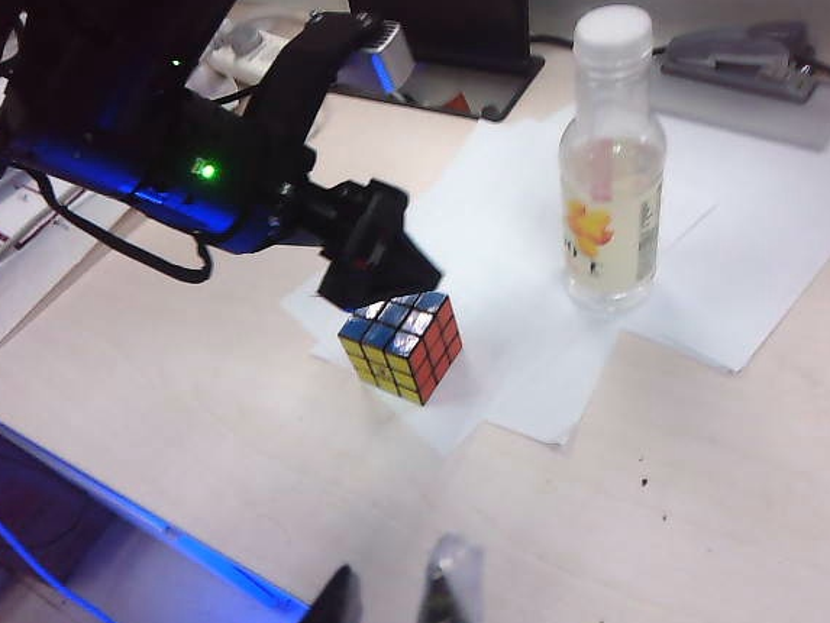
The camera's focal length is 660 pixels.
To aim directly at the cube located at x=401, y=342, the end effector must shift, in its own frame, down.
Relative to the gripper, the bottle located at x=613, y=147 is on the right.
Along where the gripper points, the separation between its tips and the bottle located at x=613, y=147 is 31.5 cm.
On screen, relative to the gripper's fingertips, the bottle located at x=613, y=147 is higher.
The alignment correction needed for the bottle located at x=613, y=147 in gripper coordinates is 9.6 cm to the right and 3.3 cm down.
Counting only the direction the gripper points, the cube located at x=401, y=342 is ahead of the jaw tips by 29.2 cm.
